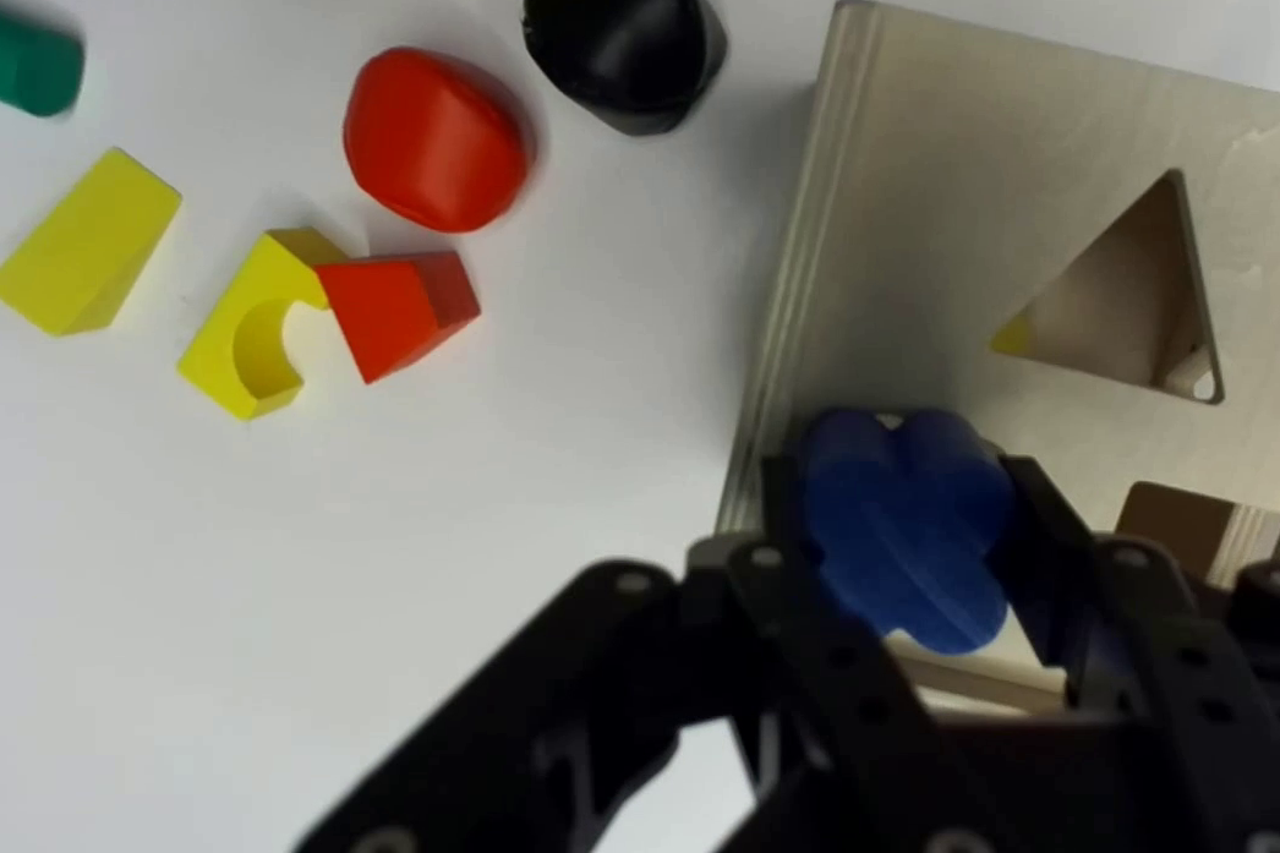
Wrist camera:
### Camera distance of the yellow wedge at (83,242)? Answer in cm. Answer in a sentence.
Its depth is about 31.5 centimeters.

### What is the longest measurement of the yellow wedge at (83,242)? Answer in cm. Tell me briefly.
Estimated 6.6 centimeters.

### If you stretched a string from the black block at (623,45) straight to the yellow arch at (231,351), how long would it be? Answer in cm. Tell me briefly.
Close to 16.9 centimeters.

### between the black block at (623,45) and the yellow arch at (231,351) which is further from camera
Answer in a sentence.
The yellow arch is the more distant one.

